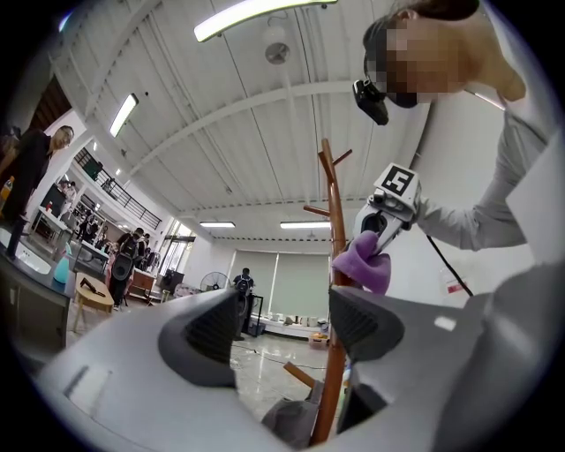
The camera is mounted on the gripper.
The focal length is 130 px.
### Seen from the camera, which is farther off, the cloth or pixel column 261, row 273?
pixel column 261, row 273

